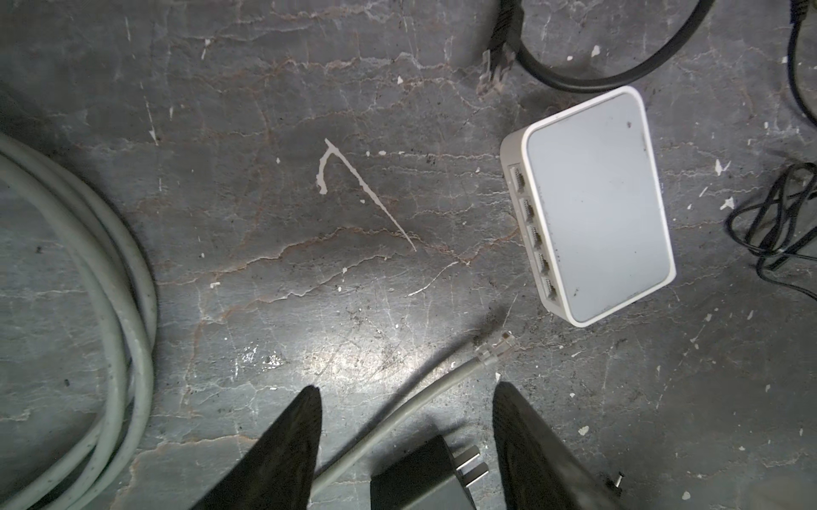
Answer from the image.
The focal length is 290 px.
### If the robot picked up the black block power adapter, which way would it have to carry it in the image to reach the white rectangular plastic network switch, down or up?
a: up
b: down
a: up

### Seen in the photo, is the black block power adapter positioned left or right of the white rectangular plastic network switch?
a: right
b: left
b: left

